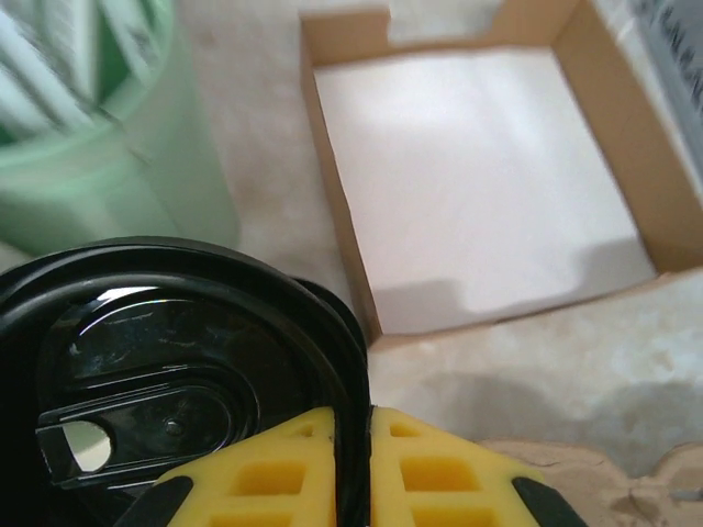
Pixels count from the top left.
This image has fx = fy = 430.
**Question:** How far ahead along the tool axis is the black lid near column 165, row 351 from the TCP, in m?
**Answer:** 0.006m.

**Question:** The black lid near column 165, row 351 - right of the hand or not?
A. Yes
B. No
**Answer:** B

